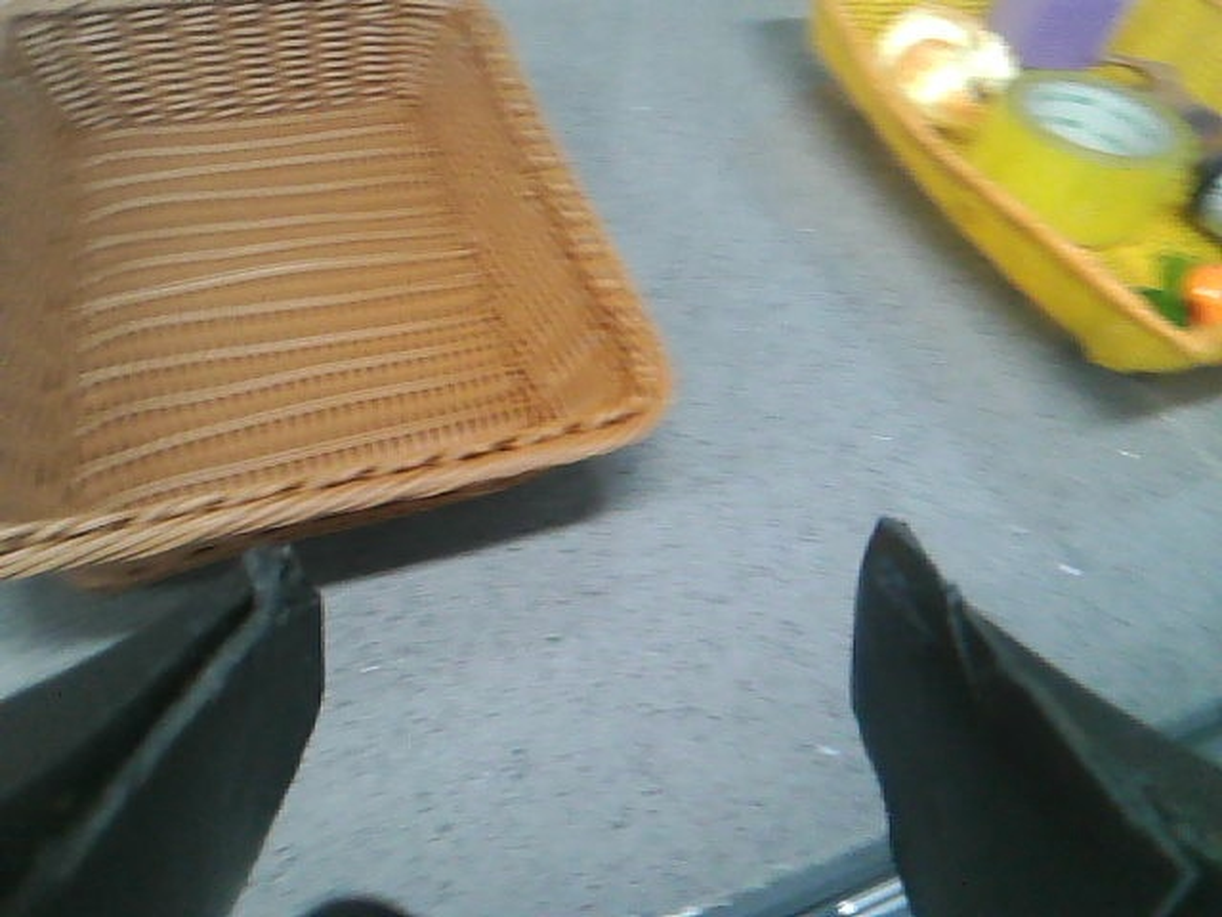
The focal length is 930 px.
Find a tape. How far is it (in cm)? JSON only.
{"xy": [1083, 148], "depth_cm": 49.0}
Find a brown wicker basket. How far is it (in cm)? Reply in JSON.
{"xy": [316, 291], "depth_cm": 41.9}
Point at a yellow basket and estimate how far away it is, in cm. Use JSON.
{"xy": [1083, 287], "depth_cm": 41.9}
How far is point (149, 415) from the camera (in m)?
0.361
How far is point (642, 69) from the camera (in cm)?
61.9
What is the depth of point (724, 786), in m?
0.306
